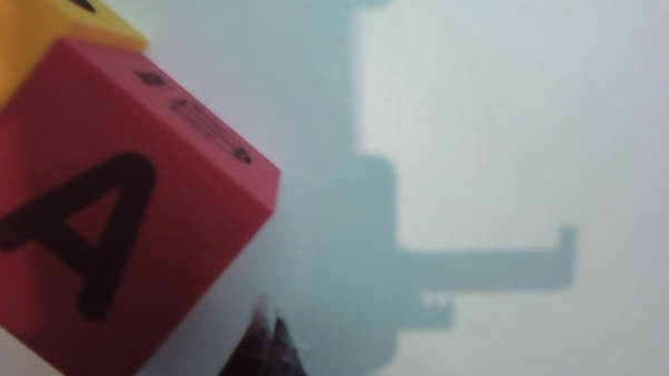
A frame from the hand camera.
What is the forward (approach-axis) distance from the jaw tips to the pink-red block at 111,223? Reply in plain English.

The along-axis distance from the fingertips to the pink-red block at 111,223 works out to 0.9 cm.

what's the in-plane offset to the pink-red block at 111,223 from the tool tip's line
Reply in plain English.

Before approaching the pink-red block at 111,223, the arm must first move 3.0 cm to the left and 1.7 cm up.

